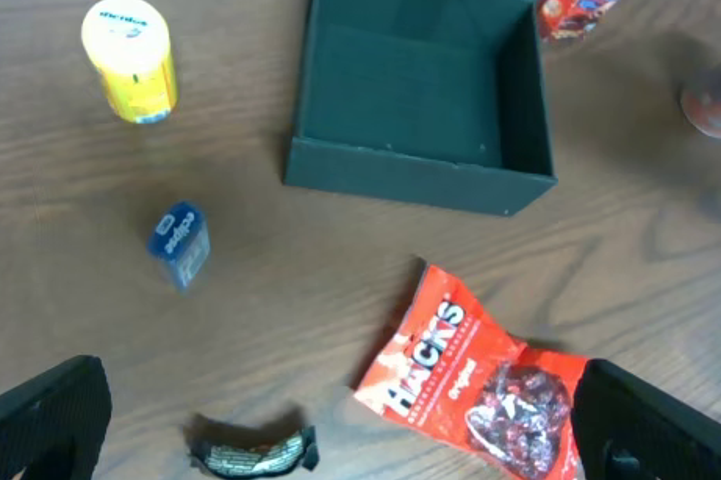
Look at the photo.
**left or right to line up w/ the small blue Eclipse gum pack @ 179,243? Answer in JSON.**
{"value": "left"}

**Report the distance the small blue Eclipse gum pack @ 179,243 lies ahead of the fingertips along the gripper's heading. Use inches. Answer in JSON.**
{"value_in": 7.8}

